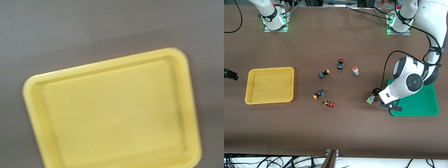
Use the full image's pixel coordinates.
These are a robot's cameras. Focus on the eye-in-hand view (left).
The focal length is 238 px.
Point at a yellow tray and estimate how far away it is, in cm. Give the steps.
Location: (30, 103)
Edges: (36, 137), (194, 105)
Apparent span = √((194 − 36)² + (137 − 105)²) = 161 px
True span ≈ 33.6 cm
Distance from the camera = focal length × true span ÷ apparent span = 238 × 33.6 ÷ 161 = 49.7 cm
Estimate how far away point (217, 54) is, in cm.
48.9
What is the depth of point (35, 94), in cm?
48.7
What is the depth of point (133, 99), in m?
0.506
